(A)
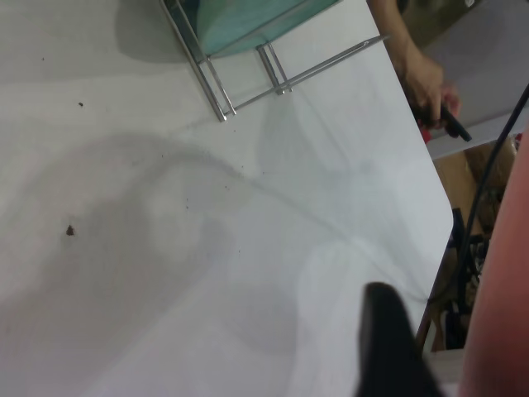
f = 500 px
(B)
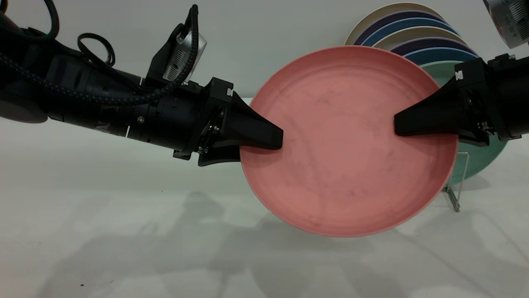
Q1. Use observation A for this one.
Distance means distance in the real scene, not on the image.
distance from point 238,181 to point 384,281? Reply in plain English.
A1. The distance is about 20.1 centimetres.

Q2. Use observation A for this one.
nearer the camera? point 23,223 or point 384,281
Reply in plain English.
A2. The nearer one is point 23,223.

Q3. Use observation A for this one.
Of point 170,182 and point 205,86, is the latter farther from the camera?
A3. Yes

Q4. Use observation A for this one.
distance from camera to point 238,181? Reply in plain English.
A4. Roughly 32.1 centimetres.

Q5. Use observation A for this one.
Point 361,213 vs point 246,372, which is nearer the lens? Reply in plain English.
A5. Point 246,372.

